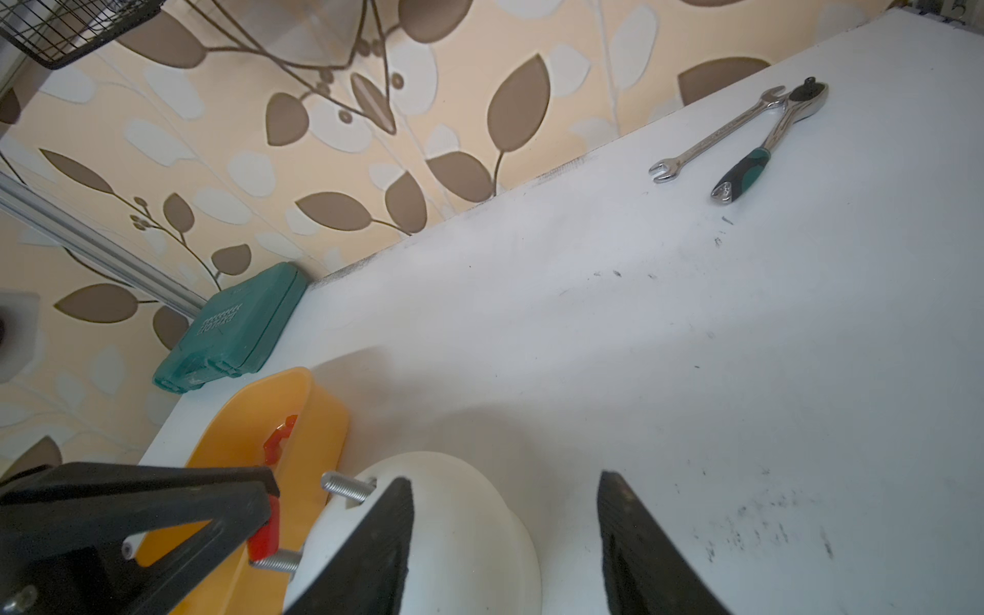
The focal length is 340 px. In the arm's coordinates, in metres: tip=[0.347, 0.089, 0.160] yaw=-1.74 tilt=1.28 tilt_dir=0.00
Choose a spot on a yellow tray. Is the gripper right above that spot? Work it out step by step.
Yellow tray: at (241, 590)
Going straight down, the gripper lands at: (630, 580)
Error right in the image ≈ -0.251 m
Error up in the image ≈ -0.001 m
Image right, in the arm's axes = (cos(yaw), sin(yaw)) = (cos(-1.74), sin(-1.74)) = (-0.168, -0.986)
Image up, in the arm's axes = (-sin(yaw), cos(yaw)) = (0.986, -0.168)
Move = error right × image right + error up × image up = -0.251 × (-0.168, -0.986) + (-0.001) × (0.986, -0.168) = (0.041, 0.248) m
Target = tip + move = (0.347, 0.089) + (0.041, 0.248) = (0.388, 0.337) m
Length of the move = √(0.041² + 0.248²) = 0.251 m
Lined up (within 0.02 m)? 0.251 ≥ 0.02, so no
